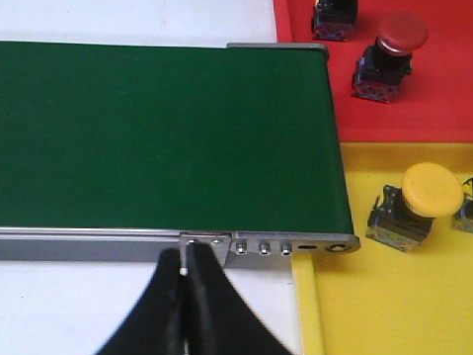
line length the yellow button at (433, 190) to the yellow tray at (399, 325) ... 4 inches
the yellow button at (433, 190) observed depth ... 12 inches
the yellow tray depth ... 13 inches
